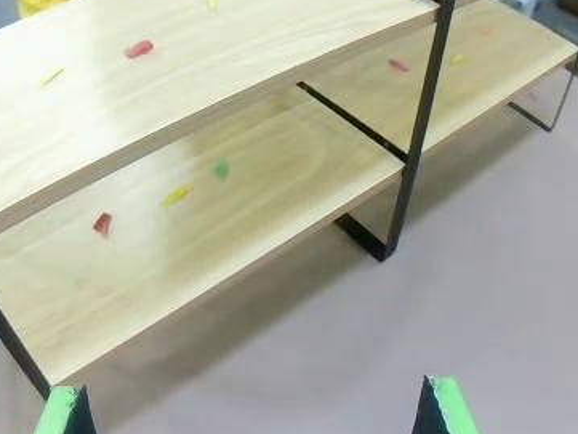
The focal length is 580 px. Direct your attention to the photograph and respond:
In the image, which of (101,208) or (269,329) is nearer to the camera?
(101,208)

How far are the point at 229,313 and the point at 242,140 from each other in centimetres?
19.4

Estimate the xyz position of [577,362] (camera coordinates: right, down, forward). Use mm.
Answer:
(343, 167, 614)

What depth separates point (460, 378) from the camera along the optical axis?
60.1 centimetres

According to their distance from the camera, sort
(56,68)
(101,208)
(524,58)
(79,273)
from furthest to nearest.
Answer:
1. (524,58)
2. (101,208)
3. (79,273)
4. (56,68)

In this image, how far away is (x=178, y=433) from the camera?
0.548 metres

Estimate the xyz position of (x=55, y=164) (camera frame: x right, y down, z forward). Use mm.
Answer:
(-130, -30, 306)

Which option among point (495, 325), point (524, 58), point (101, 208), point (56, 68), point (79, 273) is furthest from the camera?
point (524, 58)

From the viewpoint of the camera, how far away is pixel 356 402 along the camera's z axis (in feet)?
1.900

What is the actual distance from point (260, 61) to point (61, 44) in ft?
0.481

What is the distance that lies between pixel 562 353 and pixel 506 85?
1.085ft

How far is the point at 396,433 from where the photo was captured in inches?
22.00

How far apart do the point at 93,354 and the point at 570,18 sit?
2598 millimetres

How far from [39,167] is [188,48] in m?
0.139

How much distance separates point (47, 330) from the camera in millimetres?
440

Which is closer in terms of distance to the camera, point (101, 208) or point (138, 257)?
point (138, 257)

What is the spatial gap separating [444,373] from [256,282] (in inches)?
9.37

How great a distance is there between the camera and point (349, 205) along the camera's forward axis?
0.552 metres

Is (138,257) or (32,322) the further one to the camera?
(138,257)

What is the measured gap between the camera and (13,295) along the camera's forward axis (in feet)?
1.515

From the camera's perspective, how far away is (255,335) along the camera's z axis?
628 millimetres

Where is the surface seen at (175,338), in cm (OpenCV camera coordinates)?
(-12.4, 13.3, 61.9)

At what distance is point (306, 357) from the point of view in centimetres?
61.2
